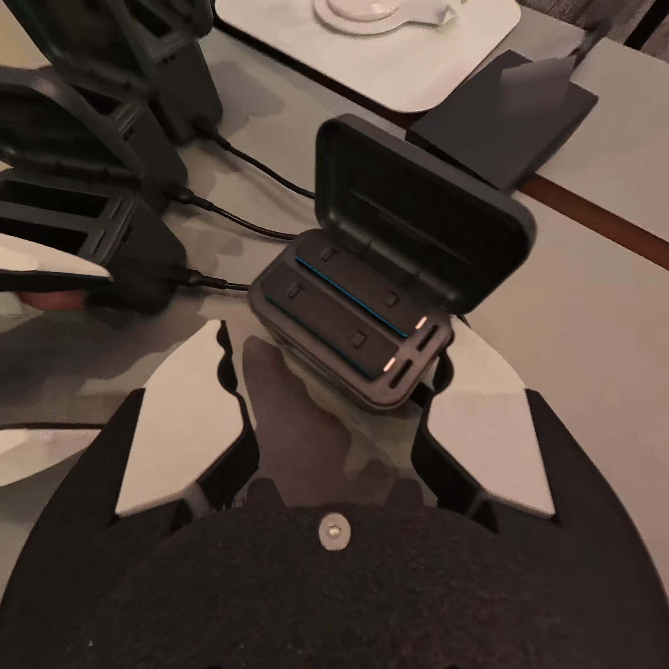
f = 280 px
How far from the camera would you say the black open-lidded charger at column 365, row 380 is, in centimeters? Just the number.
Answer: 10.1
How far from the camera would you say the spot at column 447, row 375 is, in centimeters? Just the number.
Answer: 9.3
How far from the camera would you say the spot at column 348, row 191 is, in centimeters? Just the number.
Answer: 10.7
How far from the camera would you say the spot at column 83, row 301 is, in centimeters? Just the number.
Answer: 14.0
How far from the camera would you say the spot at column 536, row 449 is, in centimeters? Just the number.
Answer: 6.7
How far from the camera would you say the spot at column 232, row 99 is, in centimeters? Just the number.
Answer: 21.5
